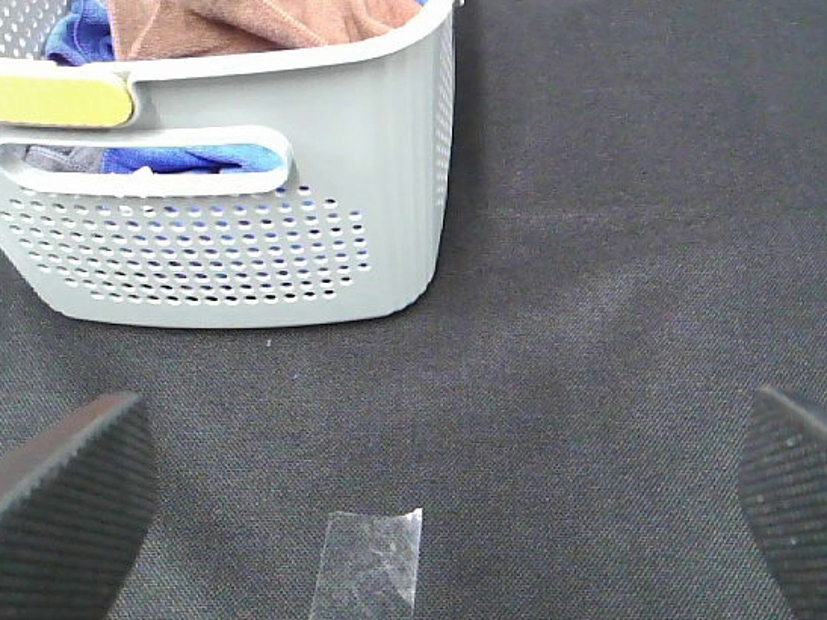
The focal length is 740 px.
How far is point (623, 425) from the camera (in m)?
0.387
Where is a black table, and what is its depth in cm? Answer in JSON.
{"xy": [694, 145], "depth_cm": 52.2}
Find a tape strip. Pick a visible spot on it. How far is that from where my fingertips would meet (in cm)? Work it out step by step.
Where the fingertips would meet: at (448, 444), depth ≈ 12.1 cm
Tape strip: at (372, 573), depth ≈ 34.1 cm
Ahead = object depth − fingertip depth = 34.1 − 12.1 = 22.0 cm
Right of the fingertips ≈ -3.5 cm
Down from the fingertips ≈ 11.6 cm
Distance = √(ahead² + right² + down²) = √(22.0² + (-3.5)² + 11.6²) = 25.1 cm
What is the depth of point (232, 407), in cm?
39.6
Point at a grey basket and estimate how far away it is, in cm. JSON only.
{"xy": [227, 242], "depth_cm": 35.6}
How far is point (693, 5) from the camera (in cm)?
63.4
